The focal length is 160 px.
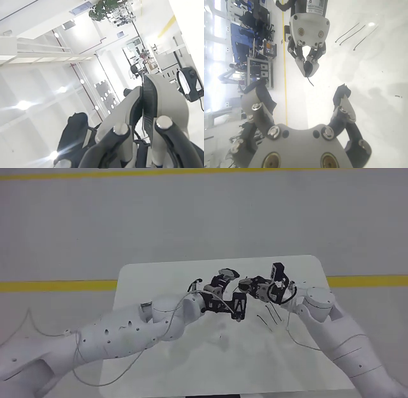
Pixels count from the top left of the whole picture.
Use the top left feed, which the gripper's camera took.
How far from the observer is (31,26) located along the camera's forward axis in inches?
199.19

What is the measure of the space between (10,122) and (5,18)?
9.603 feet

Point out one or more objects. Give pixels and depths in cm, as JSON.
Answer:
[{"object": "leafy potted tree", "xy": [105, 9], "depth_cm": 552.8}]

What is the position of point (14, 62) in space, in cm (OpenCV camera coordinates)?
(-278.9, -72.7, 631.1)

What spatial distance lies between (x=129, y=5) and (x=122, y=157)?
21.443ft

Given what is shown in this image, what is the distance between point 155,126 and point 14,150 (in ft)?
19.298

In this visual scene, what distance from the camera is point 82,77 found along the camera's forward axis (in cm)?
837.2

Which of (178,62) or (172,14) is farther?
(178,62)

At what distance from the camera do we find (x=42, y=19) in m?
4.970

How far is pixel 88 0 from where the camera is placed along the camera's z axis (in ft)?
15.701

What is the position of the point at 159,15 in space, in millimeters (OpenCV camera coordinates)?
(1360, -1613, 3481)

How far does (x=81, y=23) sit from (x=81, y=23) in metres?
0.031

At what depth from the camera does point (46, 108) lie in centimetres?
646.0

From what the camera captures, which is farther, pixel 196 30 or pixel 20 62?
pixel 20 62

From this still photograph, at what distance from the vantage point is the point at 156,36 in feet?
16.064

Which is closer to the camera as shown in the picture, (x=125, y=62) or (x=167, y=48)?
(x=167, y=48)

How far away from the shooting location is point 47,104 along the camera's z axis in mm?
6494

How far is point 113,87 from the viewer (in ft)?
25.741
